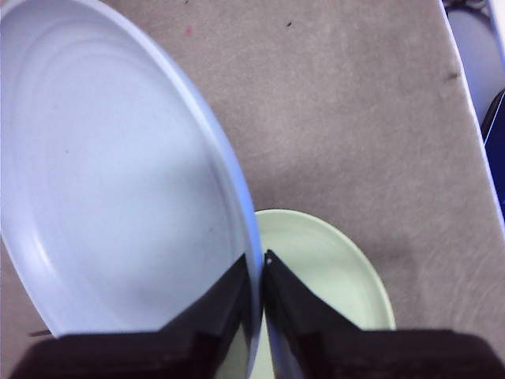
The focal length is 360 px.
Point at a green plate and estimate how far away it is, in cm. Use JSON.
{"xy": [316, 252], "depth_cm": 31.9}
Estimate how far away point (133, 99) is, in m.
0.14
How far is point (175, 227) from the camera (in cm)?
15.2
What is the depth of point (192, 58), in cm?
41.6
